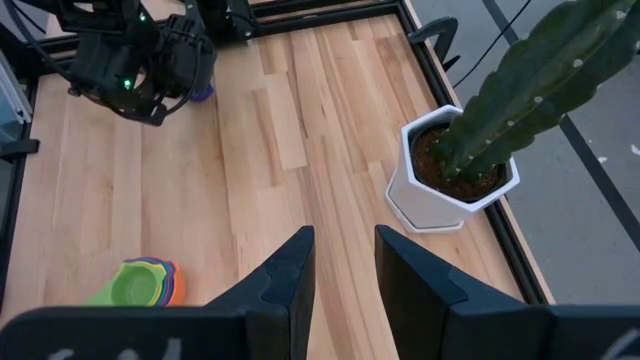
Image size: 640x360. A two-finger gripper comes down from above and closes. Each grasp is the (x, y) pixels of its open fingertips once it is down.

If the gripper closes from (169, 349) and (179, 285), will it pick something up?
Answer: No

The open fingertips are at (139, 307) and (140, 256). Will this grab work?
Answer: Yes

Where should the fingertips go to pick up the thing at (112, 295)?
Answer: [[138, 309], [149, 252]]

